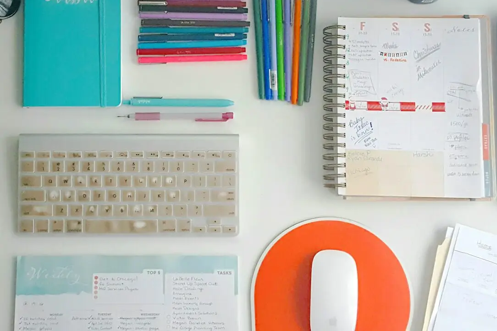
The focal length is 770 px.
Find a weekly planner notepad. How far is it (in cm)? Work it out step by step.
Pixel: (409, 107)
Endpoints: (396, 18), (421, 196)
Apparent size = √((421 - 396)² + (196 - 18)²) = 180 px
Actual size ≈ 23.1 cm
Distance = focal length × actual size / apparent size = 770 × 23.1 / 180 = 98.8 cm
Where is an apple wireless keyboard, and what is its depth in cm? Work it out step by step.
Pixel: (128, 184)
Endpoints: (19, 184), (237, 185)
Apparent size = √((237 - 19)² + (185 - 184)²) = 218 px
Actual size ≈ 27.9 cm
Distance = focal length × actual size / apparent size = 770 × 27.9 / 218 = 98.5 cm
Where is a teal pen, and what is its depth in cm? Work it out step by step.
Pixel: (178, 102)
Endpoints: (123, 101), (233, 103)
Apparent size = √((233 - 123)² + (103 - 101)²) = 110 px
Actual size ≈ 14.3 cm
Distance = focal length × actual size / apparent size = 770 × 14.3 / 110 = 100.1 cm
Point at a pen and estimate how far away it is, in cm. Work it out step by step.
Pixel: (180, 116)
Endpoints: (118, 116), (232, 116)
Apparent size = 232 - 118 = 114 px
Actual size ≈ 14.9 cm
Distance = focal length × actual size / apparent size = 770 × 14.9 / 114 = 100.6 cm
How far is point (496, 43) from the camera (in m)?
1.017
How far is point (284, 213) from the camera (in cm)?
99.4
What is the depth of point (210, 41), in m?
1.000
